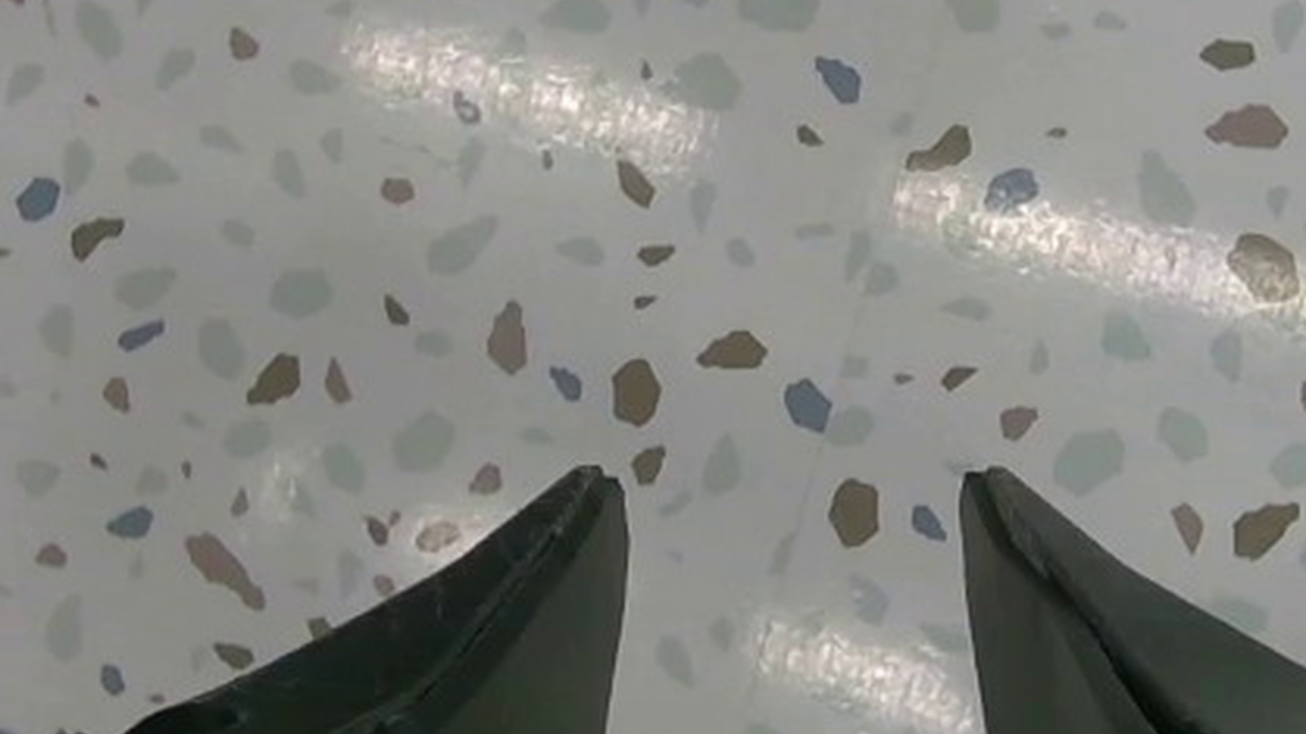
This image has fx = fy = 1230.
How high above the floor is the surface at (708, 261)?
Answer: Around 0.0 cm
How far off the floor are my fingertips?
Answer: Around 19.7 cm
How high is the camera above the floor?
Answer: Around 34.5 cm
